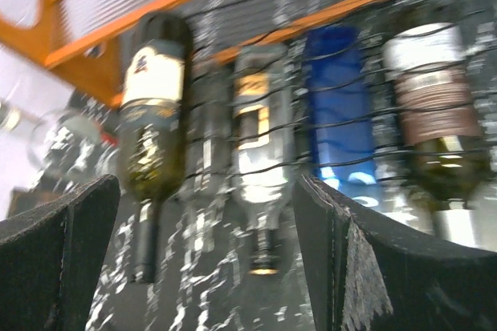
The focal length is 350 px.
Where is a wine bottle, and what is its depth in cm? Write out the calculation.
Pixel: (154, 106)
Edges: (143, 283), (161, 11)
Apparent size = sqrt((161 - 143)**2 + (283 - 11)**2) = 273 px
Actual size ~ 29.4 cm
Distance from the camera = focal length * actual size / apparent size = 350 * 29.4 / 273 = 37.7 cm
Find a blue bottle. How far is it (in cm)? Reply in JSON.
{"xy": [343, 143], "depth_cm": 36.3}
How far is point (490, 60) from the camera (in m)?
0.399
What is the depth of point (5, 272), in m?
0.071
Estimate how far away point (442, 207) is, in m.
0.327
